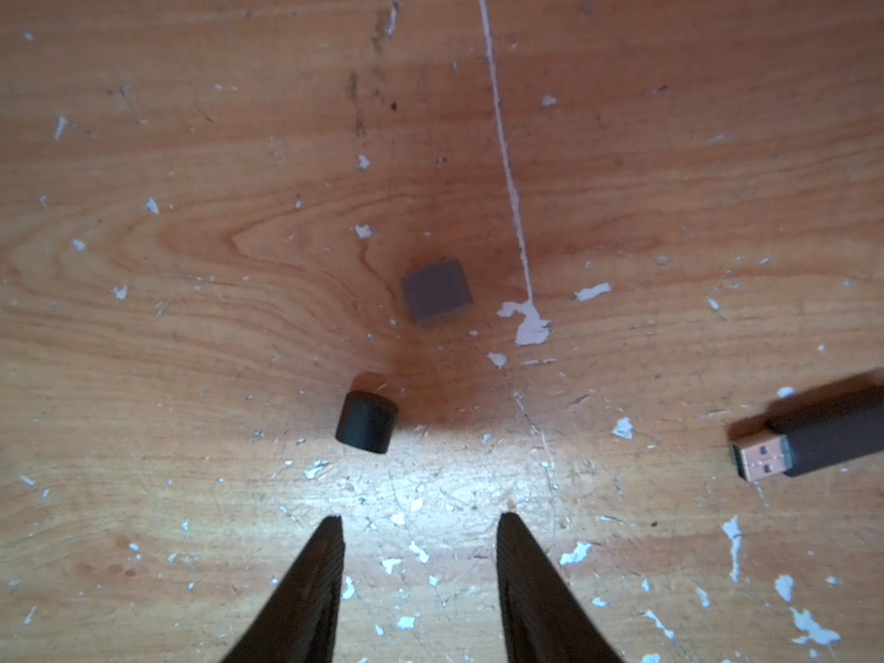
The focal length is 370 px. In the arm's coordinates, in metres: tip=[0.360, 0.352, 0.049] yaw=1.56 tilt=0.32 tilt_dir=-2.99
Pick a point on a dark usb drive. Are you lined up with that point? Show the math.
Dark usb drive: at (848, 440)
Going straight down, the gripper lands at: (431, 470)
Gap right in the picture ≈ 0.127 m
Gap up in the picture ≈ 0.015 m
Picture right, in the arm's axes = (cos(yaw), sin(yaw)) = (cos(1.56), sin(1.56)) = (0.011, 1.000)
Picture up, in the arm's axes = (-sin(yaw), cos(yaw)) = (-1.000, 0.011)
Move = gap right × picture right + gap up × picture up = 0.127 × (0.011, 1.000) + 0.015 × (-1.000, 0.011) = (-0.014, 0.127) m
Goal = tip + move = (0.360, 0.352) + (-0.014, 0.127) = (0.346, 0.479) m
Distance to move = √((-0.014)² + 0.127²) = 0.128 m
Lined up (within 0.02 m)? 0.128 ≥ 0.02, so no
